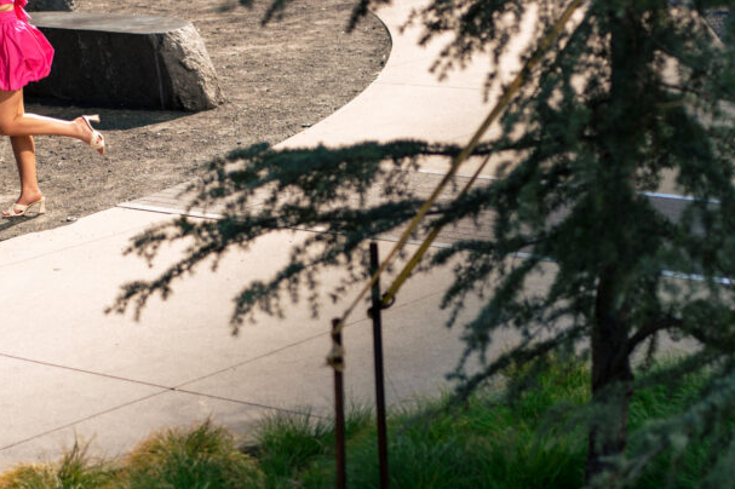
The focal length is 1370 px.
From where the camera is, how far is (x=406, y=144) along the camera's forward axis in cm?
372

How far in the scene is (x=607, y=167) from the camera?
3145 mm

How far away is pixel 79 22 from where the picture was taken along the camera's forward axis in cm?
1226

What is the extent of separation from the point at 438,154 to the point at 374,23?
11.8m

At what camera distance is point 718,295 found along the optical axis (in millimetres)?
3159

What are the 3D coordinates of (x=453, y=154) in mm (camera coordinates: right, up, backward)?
(241, 253, -3841)

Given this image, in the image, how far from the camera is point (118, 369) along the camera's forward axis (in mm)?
6080

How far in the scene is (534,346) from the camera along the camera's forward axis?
12.6 feet

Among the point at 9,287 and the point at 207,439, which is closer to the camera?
the point at 207,439

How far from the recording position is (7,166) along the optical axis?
10025mm

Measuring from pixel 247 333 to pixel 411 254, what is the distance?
1.04m

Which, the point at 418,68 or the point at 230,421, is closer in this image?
the point at 230,421

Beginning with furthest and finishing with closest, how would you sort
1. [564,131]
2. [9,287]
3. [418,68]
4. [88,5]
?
[88,5] → [418,68] → [9,287] → [564,131]

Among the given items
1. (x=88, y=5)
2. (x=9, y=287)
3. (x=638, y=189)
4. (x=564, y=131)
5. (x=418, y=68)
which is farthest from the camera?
(x=88, y=5)

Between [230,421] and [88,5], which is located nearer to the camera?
[230,421]

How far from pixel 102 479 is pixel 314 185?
1.66 m

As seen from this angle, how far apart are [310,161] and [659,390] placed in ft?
6.45

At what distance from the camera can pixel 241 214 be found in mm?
3903

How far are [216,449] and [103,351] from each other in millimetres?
1549

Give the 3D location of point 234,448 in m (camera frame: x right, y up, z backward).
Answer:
(-0.49, -0.75, -5.01)

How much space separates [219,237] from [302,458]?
4.10 ft

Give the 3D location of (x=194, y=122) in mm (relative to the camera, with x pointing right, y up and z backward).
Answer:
(-1399, 984, -11142)

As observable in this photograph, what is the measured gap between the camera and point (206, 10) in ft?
53.9
